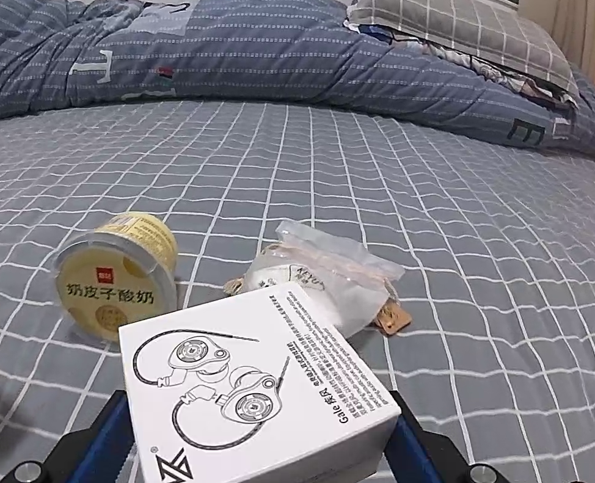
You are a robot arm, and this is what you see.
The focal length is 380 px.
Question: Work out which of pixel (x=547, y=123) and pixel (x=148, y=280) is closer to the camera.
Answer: Pixel (x=148, y=280)

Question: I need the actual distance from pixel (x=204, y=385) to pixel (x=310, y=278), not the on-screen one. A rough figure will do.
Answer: About 17cm

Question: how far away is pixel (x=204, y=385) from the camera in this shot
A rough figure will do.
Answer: About 10cm

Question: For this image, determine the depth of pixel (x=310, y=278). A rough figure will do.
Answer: About 26cm

